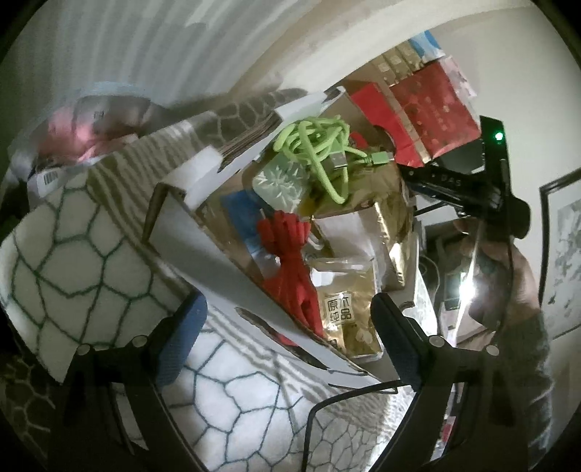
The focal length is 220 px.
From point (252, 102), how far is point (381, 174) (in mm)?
145

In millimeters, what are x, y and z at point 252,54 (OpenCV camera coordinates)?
(-62, -295, 276)

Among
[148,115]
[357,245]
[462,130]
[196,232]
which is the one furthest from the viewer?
[462,130]

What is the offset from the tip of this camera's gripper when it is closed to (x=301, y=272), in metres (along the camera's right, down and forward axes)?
(0.007, -0.011, 0.006)

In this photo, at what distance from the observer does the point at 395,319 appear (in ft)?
0.27

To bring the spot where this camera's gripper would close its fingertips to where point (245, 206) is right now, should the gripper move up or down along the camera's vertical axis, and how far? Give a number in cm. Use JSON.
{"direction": "up", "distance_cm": 5.4}

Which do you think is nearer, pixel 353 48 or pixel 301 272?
pixel 301 272

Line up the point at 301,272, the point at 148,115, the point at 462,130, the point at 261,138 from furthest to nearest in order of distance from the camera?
1. the point at 462,130
2. the point at 148,115
3. the point at 301,272
4. the point at 261,138

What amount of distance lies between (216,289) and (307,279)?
0.197ft

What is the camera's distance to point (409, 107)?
0.54 meters

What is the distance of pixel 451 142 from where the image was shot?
0.54 metres

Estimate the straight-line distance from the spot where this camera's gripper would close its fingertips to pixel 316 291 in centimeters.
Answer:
1.9

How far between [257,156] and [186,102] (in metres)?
0.32

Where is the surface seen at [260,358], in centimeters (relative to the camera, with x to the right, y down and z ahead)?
(-1.9, 8.0, 12.9)

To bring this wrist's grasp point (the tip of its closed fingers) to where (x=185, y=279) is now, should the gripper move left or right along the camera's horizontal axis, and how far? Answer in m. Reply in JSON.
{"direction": "left", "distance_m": 0.057}

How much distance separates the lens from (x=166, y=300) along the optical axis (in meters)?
0.10

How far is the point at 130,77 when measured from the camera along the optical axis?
0.22 meters

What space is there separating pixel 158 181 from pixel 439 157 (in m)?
0.87

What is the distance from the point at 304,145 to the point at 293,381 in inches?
6.49

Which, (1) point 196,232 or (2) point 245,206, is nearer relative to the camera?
(1) point 196,232

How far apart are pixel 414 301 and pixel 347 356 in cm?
8.1

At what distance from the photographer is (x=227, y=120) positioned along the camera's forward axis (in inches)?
6.59

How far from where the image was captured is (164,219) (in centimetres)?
7.4

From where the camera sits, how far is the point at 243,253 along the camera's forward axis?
141 mm

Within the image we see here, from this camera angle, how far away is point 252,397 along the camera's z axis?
114 mm

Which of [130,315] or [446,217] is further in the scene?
[446,217]

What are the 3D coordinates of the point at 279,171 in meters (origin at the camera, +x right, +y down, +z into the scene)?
(-0.008, -0.048, 0.168)
